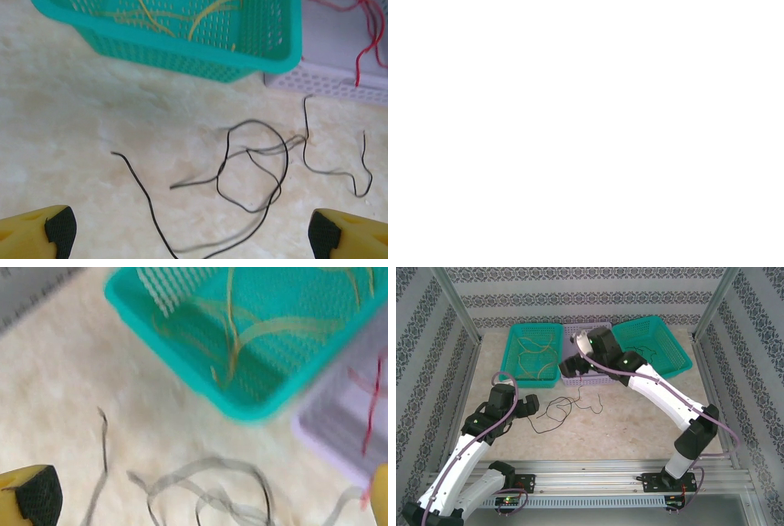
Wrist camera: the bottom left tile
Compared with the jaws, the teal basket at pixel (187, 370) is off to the left.
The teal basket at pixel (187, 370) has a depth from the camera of 340 millimetres.
